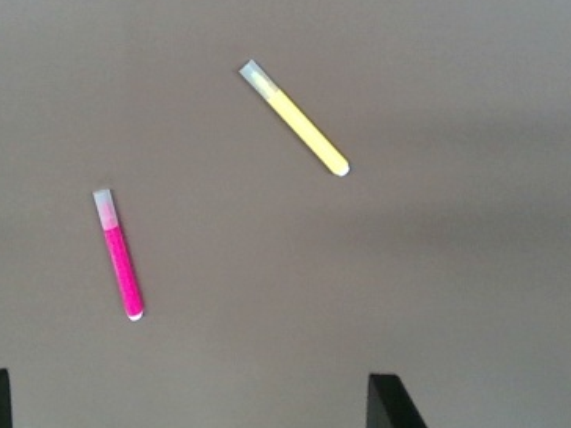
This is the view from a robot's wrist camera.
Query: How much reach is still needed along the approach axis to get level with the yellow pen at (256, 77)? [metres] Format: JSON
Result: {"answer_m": 0.373}
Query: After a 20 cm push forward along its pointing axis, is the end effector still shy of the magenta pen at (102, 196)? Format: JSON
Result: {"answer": true}
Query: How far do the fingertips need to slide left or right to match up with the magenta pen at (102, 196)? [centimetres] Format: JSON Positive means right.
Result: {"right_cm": -10.6}
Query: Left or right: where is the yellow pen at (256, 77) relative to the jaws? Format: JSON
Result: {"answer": "right"}
